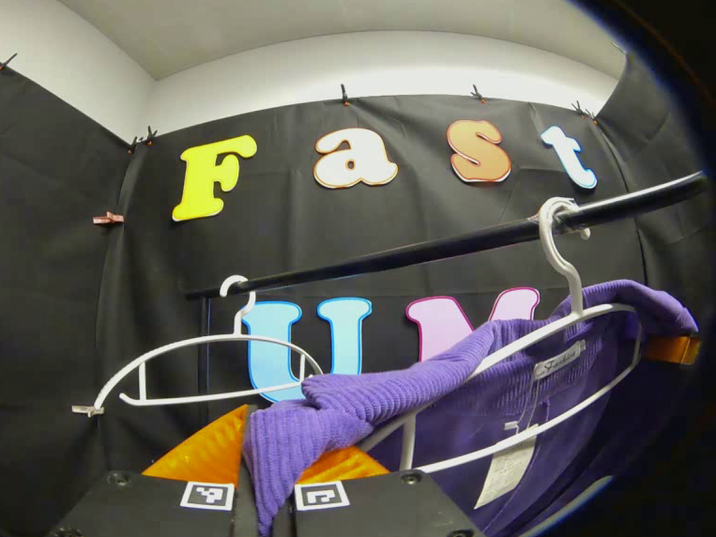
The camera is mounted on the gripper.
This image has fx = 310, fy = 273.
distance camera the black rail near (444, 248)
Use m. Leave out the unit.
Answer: 0.242
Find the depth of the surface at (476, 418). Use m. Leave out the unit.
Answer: 0.183
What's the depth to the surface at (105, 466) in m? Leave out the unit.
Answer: 0.526
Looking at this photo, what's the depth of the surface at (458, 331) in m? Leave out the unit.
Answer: 0.663
